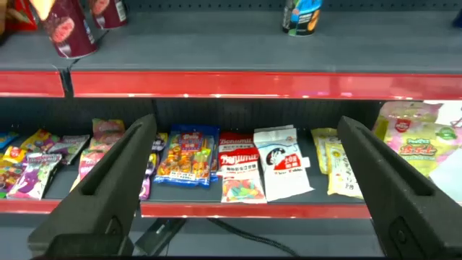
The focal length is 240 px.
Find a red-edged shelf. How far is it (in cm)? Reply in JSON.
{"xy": [216, 82], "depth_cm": 36.8}
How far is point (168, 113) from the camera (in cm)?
80.3
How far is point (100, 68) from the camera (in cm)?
37.4
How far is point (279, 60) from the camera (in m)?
0.387
